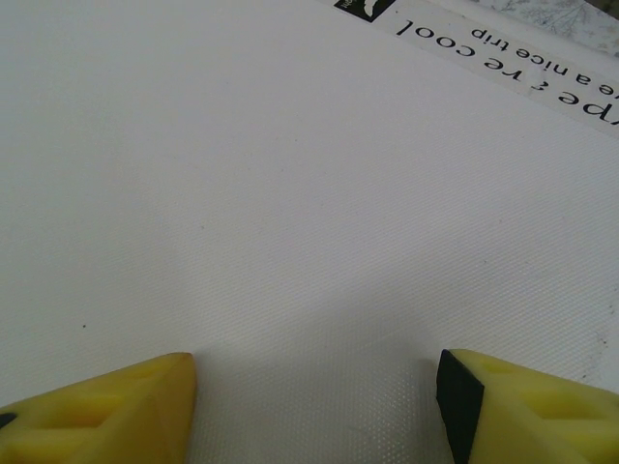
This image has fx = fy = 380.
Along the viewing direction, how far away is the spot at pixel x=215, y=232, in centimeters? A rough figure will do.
12 centimeters

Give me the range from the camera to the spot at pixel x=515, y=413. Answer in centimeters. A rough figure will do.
6 centimeters

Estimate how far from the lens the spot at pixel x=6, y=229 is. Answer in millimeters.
123 millimeters

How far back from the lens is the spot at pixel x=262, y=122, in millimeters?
147 millimeters

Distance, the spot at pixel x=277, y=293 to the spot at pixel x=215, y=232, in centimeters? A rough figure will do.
3 centimeters

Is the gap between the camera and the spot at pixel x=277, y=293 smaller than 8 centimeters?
no

